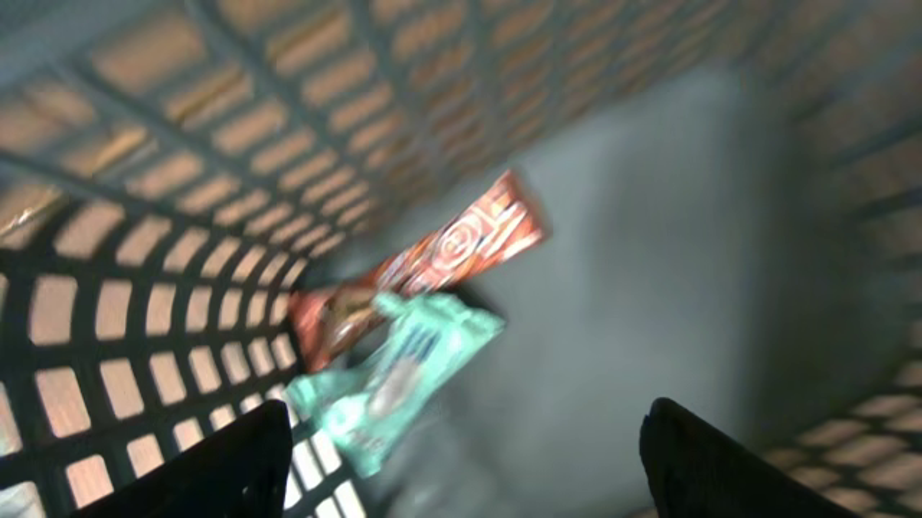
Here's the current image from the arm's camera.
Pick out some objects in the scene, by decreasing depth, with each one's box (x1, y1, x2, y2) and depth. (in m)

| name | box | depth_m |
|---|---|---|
| red candy wrapper | [290, 171, 549, 373] | 0.294 |
| green candy wrapper | [285, 292, 504, 476] | 0.270 |

